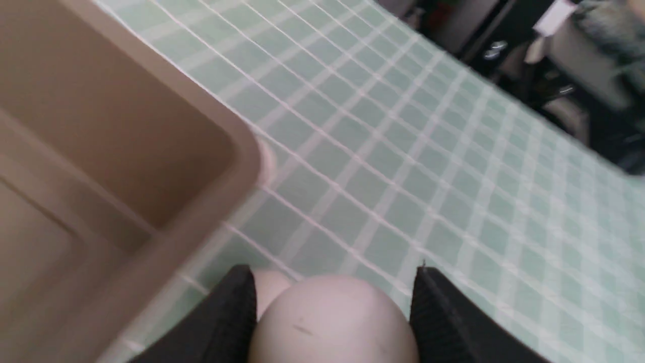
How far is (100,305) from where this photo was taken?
15.9 centimetres

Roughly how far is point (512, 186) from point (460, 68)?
0.21 metres

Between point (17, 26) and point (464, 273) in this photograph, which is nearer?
point (17, 26)

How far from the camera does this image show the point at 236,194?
214 mm

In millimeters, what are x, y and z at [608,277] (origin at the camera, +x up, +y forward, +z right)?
(-96, 491, 305)

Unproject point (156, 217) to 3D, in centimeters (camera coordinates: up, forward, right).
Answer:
(-1.8, 27.7, -10.2)

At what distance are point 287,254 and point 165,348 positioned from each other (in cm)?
24.1

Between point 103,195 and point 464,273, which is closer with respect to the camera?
point 103,195

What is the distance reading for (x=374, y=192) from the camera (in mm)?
401

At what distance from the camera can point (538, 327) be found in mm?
391

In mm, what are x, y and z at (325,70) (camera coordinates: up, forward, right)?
(122, 477, 1)

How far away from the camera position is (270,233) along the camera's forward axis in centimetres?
32.3

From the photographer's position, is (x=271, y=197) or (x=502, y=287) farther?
(x=502, y=287)

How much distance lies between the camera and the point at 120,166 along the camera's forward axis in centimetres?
27.1

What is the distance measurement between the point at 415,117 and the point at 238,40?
208mm

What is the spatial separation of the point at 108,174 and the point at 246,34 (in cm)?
22.8

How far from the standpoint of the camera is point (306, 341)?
0.09 m

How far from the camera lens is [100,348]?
5.94 inches

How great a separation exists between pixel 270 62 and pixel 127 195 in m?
0.22

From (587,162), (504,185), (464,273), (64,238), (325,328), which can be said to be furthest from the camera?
(587,162)

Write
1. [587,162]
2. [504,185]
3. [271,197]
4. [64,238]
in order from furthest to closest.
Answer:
[587,162] → [504,185] → [271,197] → [64,238]

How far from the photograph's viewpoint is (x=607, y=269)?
502 mm

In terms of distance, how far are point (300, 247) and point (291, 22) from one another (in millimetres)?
283
